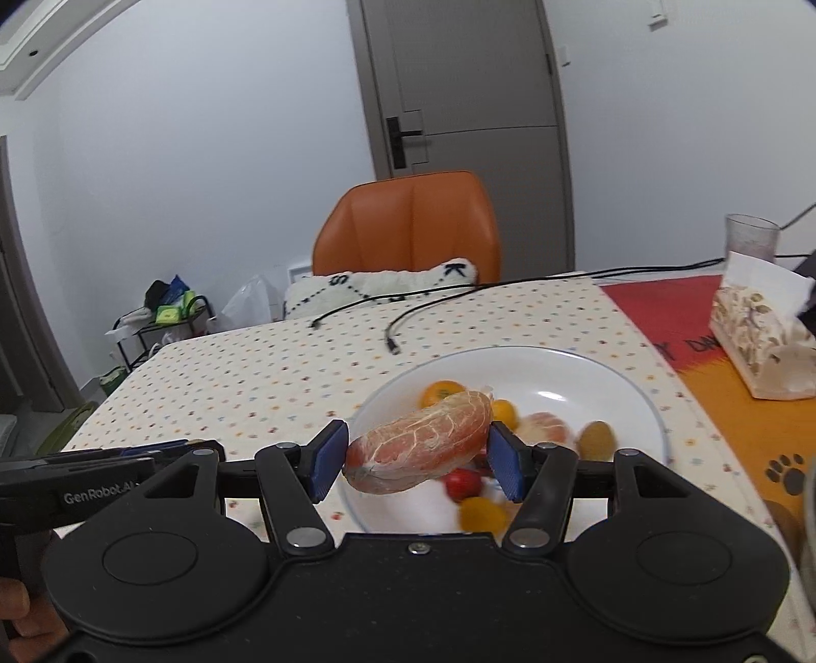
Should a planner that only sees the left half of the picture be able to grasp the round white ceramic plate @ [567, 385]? no
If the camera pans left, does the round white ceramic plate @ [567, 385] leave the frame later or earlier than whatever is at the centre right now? earlier
